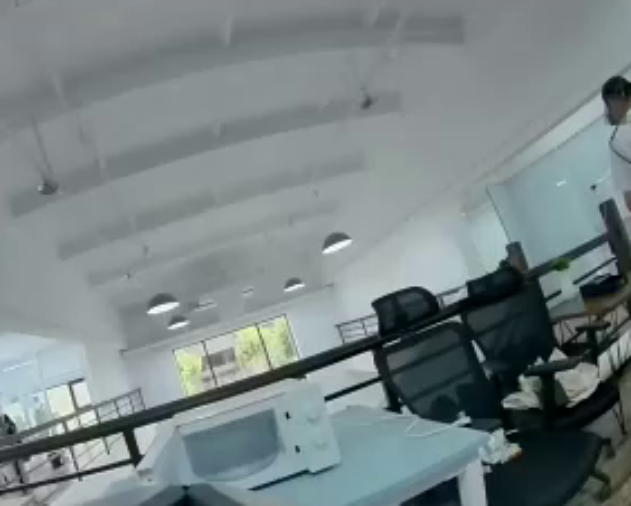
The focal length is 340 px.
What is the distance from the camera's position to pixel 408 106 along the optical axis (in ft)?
16.958

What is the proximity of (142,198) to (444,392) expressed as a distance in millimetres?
4320

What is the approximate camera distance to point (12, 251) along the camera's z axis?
3158 millimetres

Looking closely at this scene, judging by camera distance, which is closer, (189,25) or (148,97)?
(189,25)

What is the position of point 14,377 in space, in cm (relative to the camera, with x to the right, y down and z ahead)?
(-434.1, 173.3, 341.8)

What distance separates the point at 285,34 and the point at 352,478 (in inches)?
137.29

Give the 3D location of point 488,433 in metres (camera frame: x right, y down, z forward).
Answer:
(0.497, 0.451, 0.854)

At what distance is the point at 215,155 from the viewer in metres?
4.310

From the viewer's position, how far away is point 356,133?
5.290 metres

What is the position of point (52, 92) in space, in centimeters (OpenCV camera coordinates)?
(-202.8, -147.4, 220.2)

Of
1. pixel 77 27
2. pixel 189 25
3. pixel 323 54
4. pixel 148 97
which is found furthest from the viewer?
pixel 323 54

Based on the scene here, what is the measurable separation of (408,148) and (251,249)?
3156 millimetres

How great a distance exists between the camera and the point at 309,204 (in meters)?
6.333

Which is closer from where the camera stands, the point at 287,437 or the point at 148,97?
the point at 287,437

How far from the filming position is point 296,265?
6479mm

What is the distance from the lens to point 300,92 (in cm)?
411.9

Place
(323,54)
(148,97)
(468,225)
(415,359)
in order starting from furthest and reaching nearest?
1. (468,225)
2. (323,54)
3. (148,97)
4. (415,359)

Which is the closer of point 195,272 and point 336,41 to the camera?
point 336,41

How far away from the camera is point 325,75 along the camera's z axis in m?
3.976

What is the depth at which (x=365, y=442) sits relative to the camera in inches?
40.21

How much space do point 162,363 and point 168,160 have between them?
3.358m

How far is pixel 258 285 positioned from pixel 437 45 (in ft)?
14.622

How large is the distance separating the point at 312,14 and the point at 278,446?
137.49 inches
